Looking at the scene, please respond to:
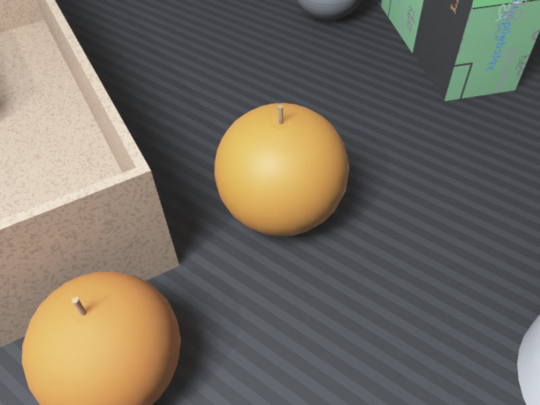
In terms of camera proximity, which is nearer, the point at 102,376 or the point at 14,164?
the point at 102,376

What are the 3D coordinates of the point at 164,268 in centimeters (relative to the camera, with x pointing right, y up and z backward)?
(-5.7, -3.6, -27.5)

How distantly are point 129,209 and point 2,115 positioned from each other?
0.194 metres

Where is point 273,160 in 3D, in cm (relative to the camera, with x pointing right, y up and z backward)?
(0.2, 2.0, -24.3)

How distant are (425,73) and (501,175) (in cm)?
10.9

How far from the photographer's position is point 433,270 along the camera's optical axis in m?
0.273

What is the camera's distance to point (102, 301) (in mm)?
200

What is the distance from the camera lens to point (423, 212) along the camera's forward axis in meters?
0.299

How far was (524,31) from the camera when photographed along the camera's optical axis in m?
0.330

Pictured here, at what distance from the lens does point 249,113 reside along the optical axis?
267 mm

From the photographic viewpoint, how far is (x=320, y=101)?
367 mm

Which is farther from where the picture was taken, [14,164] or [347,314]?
[14,164]

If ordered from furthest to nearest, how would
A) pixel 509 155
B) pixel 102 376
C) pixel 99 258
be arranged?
pixel 509 155, pixel 99 258, pixel 102 376

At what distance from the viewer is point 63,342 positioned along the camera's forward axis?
191 mm

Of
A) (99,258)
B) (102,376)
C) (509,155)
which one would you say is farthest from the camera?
(509,155)

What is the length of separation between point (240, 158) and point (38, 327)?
4.53 inches

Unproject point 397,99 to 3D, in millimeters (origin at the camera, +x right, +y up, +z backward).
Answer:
(92, 74, -366)

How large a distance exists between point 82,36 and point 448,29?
0.294m

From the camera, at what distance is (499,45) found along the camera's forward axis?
0.334 metres

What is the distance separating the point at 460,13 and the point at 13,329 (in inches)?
12.32

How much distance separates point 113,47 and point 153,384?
0.307 m

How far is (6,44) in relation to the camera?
16.67 inches

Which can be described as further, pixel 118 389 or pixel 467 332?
pixel 467 332
